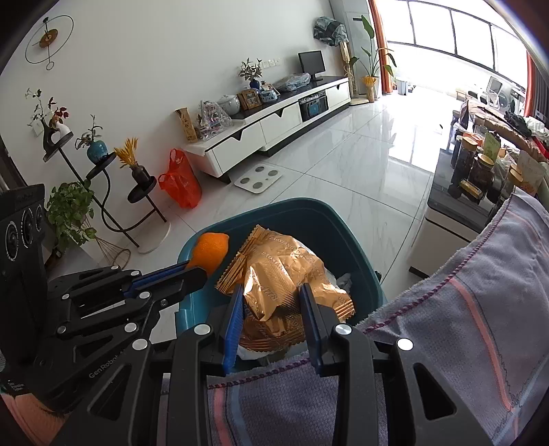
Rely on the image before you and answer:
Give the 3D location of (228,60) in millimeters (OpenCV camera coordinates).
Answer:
(-364, -1479, 1284)

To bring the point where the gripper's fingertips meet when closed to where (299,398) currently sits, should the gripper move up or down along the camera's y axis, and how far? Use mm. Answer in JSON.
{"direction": "down", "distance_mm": 47}

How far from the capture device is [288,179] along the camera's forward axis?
1423 mm

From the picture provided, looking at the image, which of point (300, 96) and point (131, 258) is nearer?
point (131, 258)

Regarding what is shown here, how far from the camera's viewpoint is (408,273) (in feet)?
2.644

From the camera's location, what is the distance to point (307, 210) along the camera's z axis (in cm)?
26.2

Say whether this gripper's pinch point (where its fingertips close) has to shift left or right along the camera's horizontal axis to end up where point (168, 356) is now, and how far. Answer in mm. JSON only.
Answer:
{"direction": "left", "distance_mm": 41}

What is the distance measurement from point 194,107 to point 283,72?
1.057 m

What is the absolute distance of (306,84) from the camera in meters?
1.739

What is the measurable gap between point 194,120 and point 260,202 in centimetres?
86.3

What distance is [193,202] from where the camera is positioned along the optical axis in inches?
57.64

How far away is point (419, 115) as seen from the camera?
70.94 inches

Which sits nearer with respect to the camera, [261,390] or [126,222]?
[261,390]

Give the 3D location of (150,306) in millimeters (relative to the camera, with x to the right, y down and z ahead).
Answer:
(-72, 42, 106)

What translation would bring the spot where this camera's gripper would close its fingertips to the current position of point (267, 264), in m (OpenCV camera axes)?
(-0.004, -0.019, 0.004)

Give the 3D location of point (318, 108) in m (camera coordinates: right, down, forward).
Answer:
(0.469, -1.259, 1.772)

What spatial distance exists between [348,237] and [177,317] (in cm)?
19.9

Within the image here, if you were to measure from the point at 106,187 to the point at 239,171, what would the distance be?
1053 millimetres

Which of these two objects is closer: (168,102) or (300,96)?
(168,102)

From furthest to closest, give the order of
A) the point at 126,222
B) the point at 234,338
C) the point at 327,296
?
the point at 126,222 → the point at 327,296 → the point at 234,338

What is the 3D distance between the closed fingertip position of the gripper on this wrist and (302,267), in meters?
0.026

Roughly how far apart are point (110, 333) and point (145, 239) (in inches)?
62.93

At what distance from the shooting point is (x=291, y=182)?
1389 millimetres

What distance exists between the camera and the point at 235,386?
0.098 m

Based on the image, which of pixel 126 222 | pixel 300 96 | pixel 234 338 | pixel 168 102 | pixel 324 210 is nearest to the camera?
pixel 234 338

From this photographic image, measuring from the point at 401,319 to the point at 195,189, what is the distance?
1560mm

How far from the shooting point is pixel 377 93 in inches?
86.59
